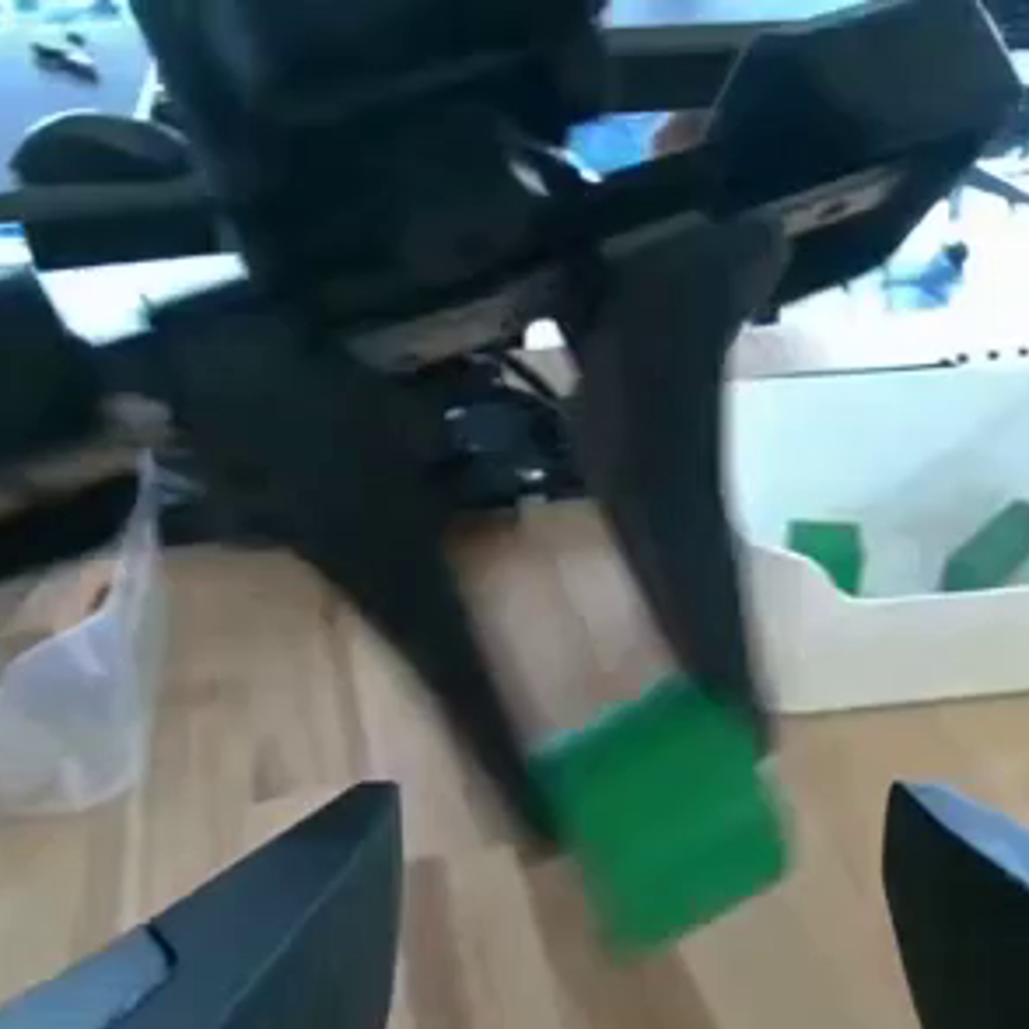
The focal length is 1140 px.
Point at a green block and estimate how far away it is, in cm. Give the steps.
Pixel: (656, 789)
Edge pixels: (617, 709), (720, 916)
Apparent size = sqrt((720 - 617)^2 + (916 - 709)^2) = 231 px
Physical size: about 3.4 cm
Distance = focal length * physical size / apparent size = 1140 * 3.4 / 231 = 16.8 cm
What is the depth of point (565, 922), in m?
0.370
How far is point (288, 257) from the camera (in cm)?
16.1
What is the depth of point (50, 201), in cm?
77.5
